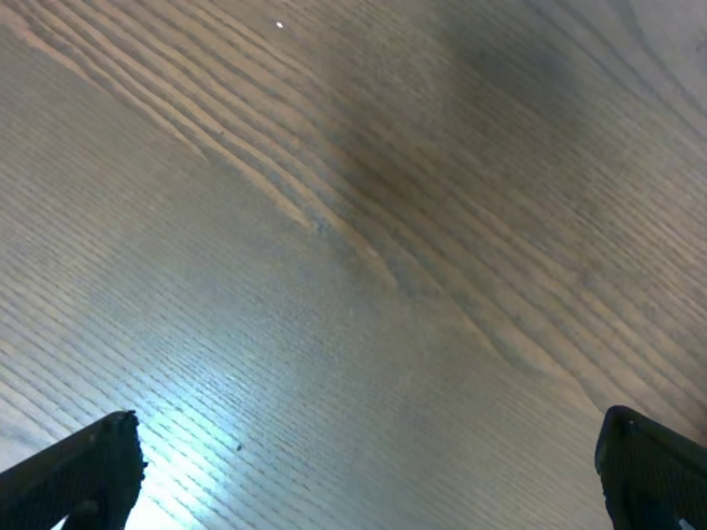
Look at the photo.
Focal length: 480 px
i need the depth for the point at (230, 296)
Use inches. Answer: Around 11.0 inches.
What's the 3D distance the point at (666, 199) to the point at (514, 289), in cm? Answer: Around 11.9 centimetres.
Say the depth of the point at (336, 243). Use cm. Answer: Around 28.6 centimetres.
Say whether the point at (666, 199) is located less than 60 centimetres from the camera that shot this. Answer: Yep.
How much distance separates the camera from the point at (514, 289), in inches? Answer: Around 11.6 inches.
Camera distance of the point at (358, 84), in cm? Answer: Around 29.2 centimetres.
